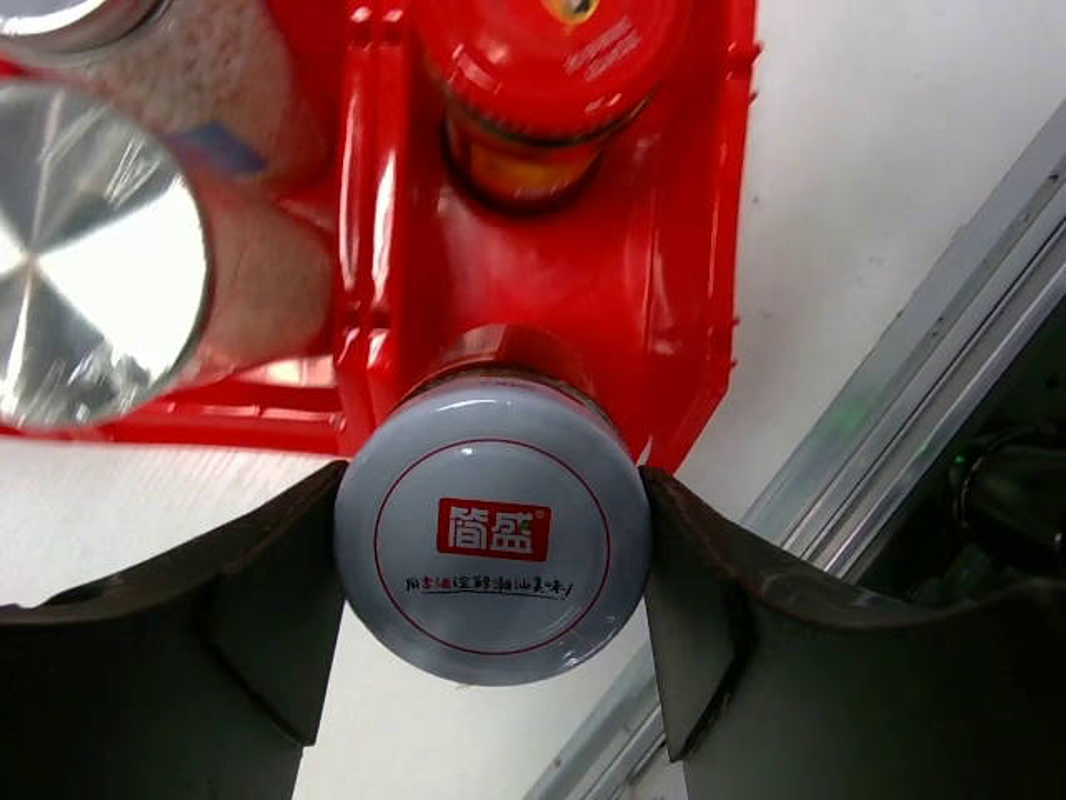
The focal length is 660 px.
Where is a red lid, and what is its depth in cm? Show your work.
Location: (545, 67)
Endpoints: (433, 68), (667, 68)
Size in pixels = 667 - 433 = 234 px
Real size ≈ 5.4 cm
Distance from the camera = focal length * real size / size in pixels = 660 * 5.4 / 234 = 15.2 cm
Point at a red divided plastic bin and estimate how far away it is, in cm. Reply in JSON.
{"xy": [623, 270], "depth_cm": 28.6}
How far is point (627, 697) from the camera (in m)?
0.31
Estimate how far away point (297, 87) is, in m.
0.22
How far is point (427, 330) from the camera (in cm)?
26.2
